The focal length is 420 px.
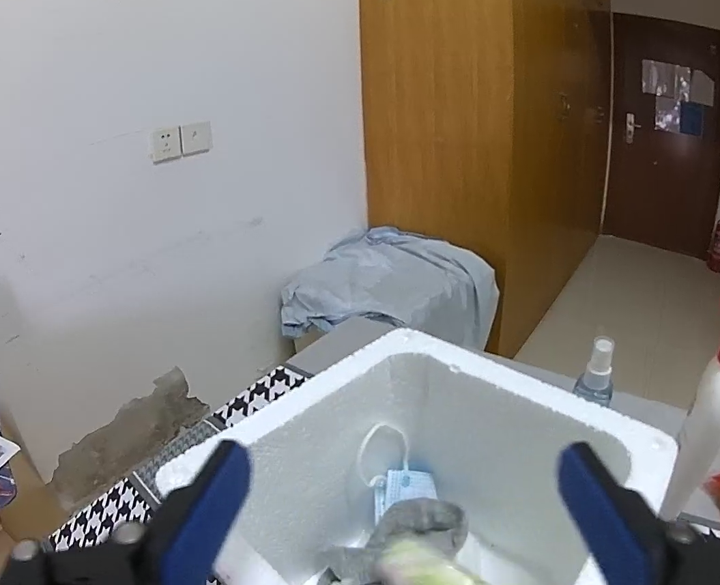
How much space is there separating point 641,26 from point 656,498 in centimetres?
389.6

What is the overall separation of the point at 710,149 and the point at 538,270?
2408 mm

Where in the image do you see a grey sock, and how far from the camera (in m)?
(424, 520), 0.224 m

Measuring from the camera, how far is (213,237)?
45.30 inches

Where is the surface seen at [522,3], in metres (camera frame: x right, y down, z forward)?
(0.494, -0.967, 1.056)

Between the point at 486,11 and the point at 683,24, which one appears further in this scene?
the point at 683,24

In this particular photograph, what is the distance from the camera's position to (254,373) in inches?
54.49

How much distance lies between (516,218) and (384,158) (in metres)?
0.54

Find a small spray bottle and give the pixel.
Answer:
(598,373)

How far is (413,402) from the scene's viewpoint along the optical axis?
0.816 feet

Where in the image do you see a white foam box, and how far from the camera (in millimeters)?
(546, 404), 185 millimeters

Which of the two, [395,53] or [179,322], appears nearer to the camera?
[179,322]

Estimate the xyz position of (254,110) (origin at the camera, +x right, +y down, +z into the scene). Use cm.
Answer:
(-32.2, -54.7, 114.5)

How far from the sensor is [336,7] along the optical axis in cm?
124.7

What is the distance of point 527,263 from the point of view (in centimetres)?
158.9

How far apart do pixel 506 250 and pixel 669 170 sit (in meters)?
2.62

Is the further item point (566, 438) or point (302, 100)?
point (302, 100)

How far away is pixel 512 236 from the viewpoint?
1.37 m

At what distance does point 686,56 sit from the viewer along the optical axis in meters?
2.20

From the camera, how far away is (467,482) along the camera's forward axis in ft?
0.78
